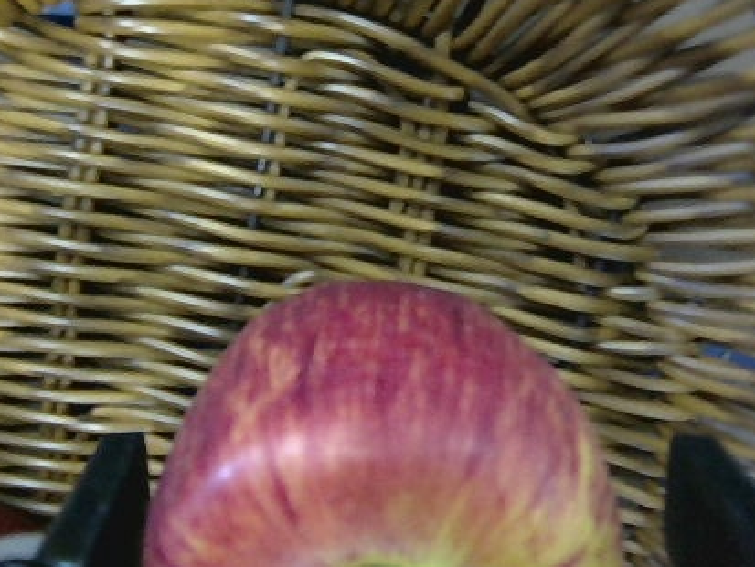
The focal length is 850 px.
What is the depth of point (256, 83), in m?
0.17
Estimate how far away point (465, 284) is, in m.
0.18
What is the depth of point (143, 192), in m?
0.17
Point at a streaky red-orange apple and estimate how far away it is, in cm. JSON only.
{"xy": [381, 458], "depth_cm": 11.1}
